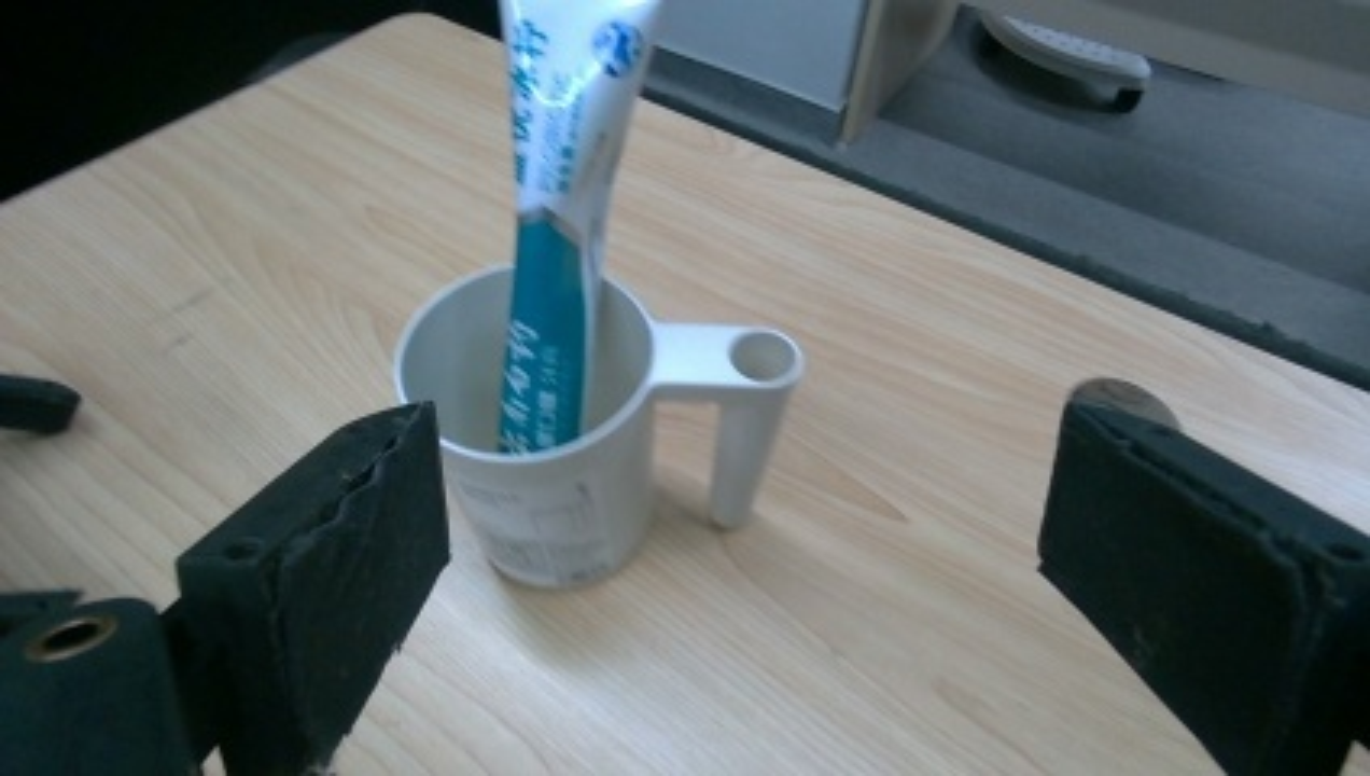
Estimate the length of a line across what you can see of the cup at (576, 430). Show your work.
True size ≈ 10.7 cm
Edges: (530, 584), (620, 290)
Apparent size = √((620 - 530)² + (584 - 290)²) = 307 px
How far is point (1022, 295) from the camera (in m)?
0.364
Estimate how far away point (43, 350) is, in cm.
32.7
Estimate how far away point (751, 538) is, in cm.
27.6
